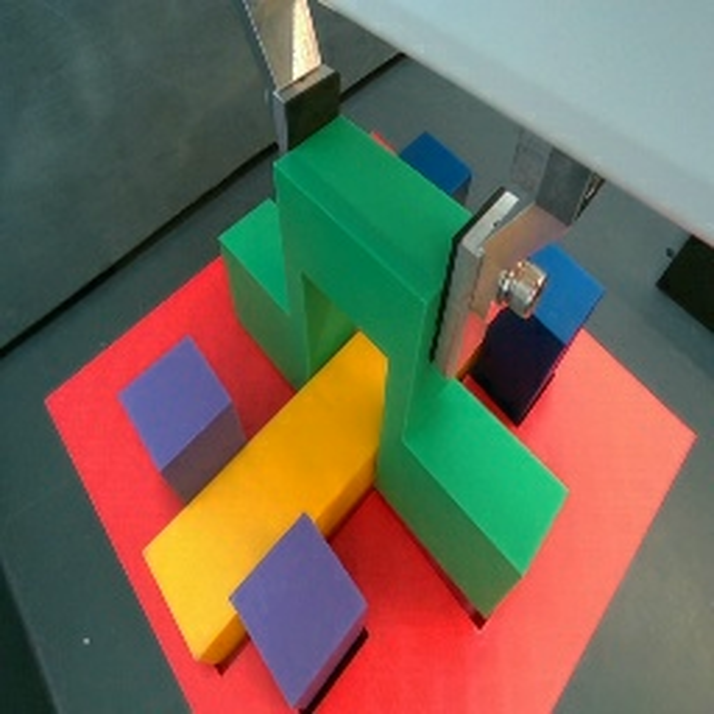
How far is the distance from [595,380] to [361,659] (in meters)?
0.155

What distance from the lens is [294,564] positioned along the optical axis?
5.19 inches

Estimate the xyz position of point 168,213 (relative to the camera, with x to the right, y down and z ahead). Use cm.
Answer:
(-13.5, -8.3, 32.6)

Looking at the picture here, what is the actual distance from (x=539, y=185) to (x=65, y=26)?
323mm

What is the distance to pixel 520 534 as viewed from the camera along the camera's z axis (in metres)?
0.143

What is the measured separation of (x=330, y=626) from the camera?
125mm

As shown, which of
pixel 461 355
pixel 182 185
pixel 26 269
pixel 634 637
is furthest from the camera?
pixel 182 185

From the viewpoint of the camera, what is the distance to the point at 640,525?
19.4cm

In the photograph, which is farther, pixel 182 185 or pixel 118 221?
pixel 182 185

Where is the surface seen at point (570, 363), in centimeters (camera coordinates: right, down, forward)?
(11.6, 0.2, 22.7)

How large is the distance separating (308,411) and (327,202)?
0.074 meters

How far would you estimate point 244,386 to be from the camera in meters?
0.219

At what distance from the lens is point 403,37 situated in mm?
74

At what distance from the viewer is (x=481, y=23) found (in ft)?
0.206

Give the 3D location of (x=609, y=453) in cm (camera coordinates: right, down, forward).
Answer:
(12.5, 3.4, 20.8)

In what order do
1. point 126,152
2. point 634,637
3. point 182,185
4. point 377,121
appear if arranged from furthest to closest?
point 377,121
point 182,185
point 126,152
point 634,637

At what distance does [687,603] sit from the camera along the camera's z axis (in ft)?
0.760

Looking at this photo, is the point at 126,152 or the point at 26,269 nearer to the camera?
the point at 26,269

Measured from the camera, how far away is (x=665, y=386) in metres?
0.284

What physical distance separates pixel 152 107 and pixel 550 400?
0.991 ft

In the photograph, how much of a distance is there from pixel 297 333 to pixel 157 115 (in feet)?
0.704

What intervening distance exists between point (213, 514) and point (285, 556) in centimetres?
4.5

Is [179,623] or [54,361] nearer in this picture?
[179,623]
